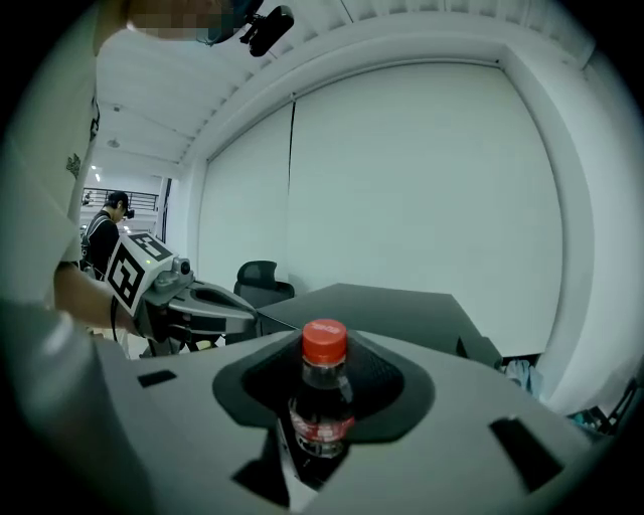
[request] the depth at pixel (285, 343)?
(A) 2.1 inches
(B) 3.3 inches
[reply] B
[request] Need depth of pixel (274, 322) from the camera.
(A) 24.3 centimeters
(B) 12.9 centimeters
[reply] A
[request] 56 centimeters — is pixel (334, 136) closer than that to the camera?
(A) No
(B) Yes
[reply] A
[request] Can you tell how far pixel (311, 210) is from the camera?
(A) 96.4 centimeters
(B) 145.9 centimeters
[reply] A
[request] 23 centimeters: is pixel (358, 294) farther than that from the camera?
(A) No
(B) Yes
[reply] B
